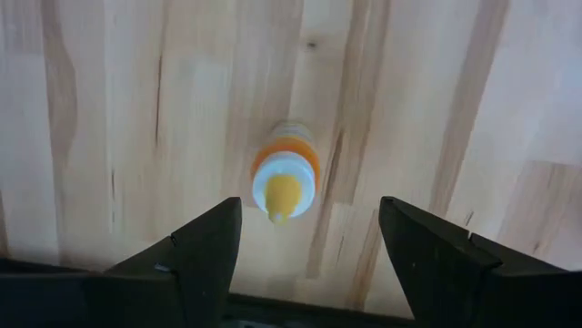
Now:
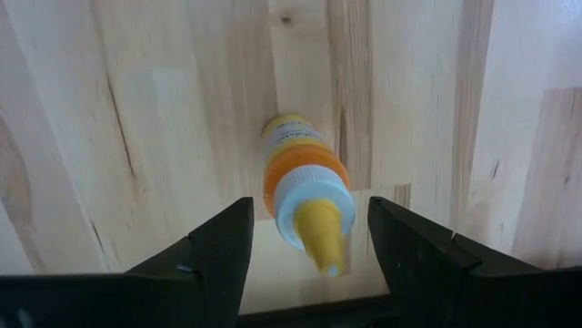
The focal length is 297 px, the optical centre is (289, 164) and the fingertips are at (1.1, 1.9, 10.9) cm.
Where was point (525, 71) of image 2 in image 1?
[510, 137]
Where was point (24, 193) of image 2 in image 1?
[69, 133]
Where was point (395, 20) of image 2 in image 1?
[401, 67]
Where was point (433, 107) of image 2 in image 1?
[421, 147]
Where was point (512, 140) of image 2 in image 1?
[489, 196]
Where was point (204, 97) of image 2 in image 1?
[231, 91]
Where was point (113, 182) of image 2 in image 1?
[139, 142]
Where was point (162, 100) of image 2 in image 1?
[197, 86]
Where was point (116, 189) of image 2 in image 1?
[141, 148]
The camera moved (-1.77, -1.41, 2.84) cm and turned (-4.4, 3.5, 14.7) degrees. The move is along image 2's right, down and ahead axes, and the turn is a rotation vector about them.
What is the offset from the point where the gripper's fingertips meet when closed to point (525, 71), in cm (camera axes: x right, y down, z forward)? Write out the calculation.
In image 1: (510, 137)
Lens distortion: small
With the camera's turn undone = (510, 137) rotated by (4.4, -3.5, -14.7) degrees = (470, 64)
Shift in x = 470 - 525 = -55 px
Pixels from centre = 470 - 289 = 181 px
Depth = (focal length * move right - pixels from centre * move ahead) / shift = (297 * (-1.77) - 181 * 2.84) / (-55) = (-525.69 - 514.04) / (-55) = -1039.73 / (-55) = 18.9 cm
Right of the camera ~ 15.2 cm
Down from the camera ~ -6.0 cm
From the fingertips = (right, down, depth) - fingertips = (15.2, -6.0, 18.9) - (1.1, 1.9, 10.9) = (14.1, -7.9, 8.0) cm
Would the fingertips close on that exact spot? no
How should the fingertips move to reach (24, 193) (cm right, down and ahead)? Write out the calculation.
In image 1: (69, 133)
Lens distortion: small
With the camera's turn undone = (69, 133) rotated by (4.4, -3.5, -14.7) degrees = (35, 170)
Shift in y = 170 - 193 = -23 px
Pixels from centre = 170 - 164 = 6 px
Depth = (focal length * move down - pixels from centre * move ahead) / shift = (297 * (-1.41) - 6 * 2.84) / (-23) = (-418.77 - 17.04) / (-23) = -435.81 / (-23) = 18.9 cm
Right of the camera ~ -17.1 cm
Down from the camera ~ 1.9 cm
From the fingertips = (right, down, depth) - fingertips = (-17.1, 1.9, 18.9) - (1.1, 1.9, 10.9) = (-18.2, 0.0, 8.0) cm
Would the fingertips close on that exact spot? no
